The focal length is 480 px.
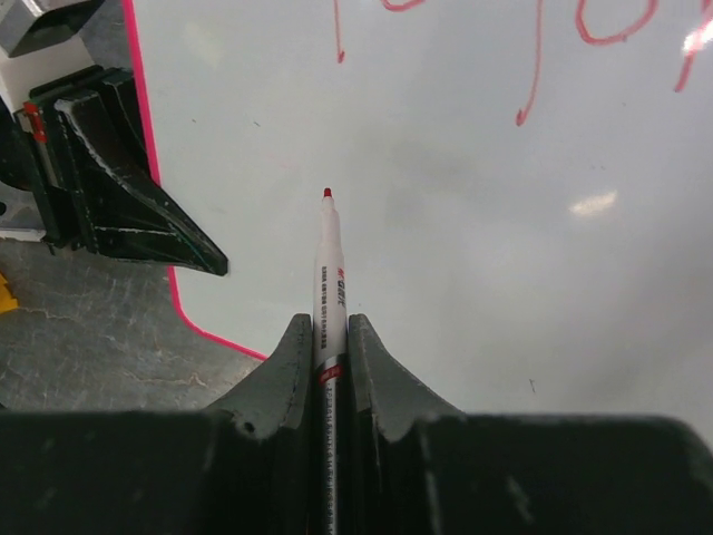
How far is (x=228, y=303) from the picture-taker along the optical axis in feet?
1.038

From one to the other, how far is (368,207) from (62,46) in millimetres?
181

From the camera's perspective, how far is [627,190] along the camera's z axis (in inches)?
7.31

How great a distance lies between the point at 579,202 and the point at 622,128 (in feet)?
0.104

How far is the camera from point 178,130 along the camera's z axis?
0.806ft

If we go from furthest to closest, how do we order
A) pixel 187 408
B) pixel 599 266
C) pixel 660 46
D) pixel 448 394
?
pixel 187 408, pixel 448 394, pixel 599 266, pixel 660 46

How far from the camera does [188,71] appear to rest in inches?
8.79

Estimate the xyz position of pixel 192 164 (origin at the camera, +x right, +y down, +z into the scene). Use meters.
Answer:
(-0.089, -0.056, 0.256)

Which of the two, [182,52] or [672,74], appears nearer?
[672,74]

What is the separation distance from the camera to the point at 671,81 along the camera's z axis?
161mm

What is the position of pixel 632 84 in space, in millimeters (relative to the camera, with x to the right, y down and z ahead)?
(93, -62, 165)

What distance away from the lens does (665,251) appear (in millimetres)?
194

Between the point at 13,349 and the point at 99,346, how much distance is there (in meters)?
0.079

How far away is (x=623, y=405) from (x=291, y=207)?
0.645 feet

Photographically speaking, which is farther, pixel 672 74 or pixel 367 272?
pixel 367 272

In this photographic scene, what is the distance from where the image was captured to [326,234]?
0.538ft

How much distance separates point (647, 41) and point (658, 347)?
0.433ft

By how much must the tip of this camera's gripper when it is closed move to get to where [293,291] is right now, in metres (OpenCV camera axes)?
(-0.031, -0.003, 0.137)

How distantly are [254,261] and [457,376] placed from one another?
13.6 cm

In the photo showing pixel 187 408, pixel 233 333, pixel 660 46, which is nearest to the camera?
pixel 660 46

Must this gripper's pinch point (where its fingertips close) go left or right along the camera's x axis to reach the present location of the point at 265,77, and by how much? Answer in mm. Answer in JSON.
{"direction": "left", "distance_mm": 33}

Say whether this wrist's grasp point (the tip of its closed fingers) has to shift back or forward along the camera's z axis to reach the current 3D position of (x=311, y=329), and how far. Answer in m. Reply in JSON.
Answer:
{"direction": "back", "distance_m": 0.020}

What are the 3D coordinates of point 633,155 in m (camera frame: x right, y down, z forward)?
(0.100, -0.041, 0.178)

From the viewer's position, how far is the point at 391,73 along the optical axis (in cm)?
19.1

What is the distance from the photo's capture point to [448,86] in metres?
0.187

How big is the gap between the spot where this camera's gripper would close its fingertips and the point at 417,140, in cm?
9.5

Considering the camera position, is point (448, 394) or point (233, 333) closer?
point (448, 394)
